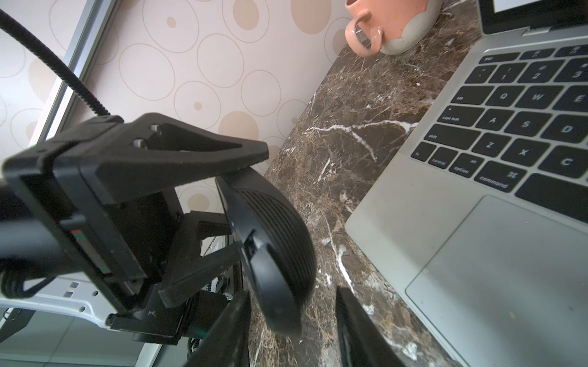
Viewing this photo the right way up, on which side of the black wireless mouse seen at (274, 254) does the pink mug seen at (381, 28) appear: right or left?
Answer:
right
If both were identical tools, which would look larger to this wrist camera, the pink mug seen at (381, 28) or the black wireless mouse seen at (274, 254)?
Answer:
the black wireless mouse
To tap the pink mug seen at (381, 28) on the edge nearest to the gripper, which edge should the gripper aim for, left or right as seen by the camera?
Answer:
left
Would a camera move just long enough to touch the pink mug seen at (381, 28) be too short to touch the black wireless mouse seen at (274, 254)?
Answer:
no
